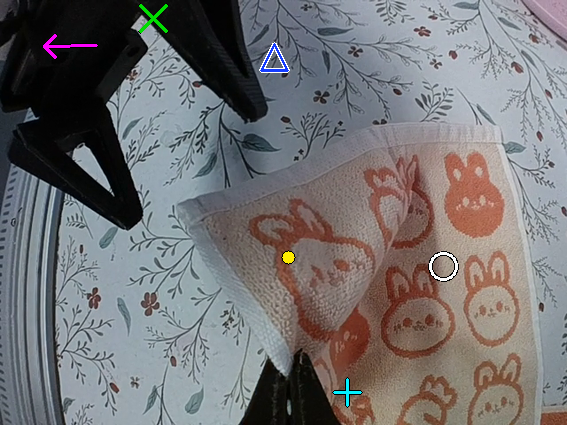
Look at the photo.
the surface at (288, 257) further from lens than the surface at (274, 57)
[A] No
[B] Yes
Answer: A
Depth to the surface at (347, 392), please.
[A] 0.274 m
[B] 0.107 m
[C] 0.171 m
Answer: C
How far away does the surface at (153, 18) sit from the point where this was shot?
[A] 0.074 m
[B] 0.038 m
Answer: A
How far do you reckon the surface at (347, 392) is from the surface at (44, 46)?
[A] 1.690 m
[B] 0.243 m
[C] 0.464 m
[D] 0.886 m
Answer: B
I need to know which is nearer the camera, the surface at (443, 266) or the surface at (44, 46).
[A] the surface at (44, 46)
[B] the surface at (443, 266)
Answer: A
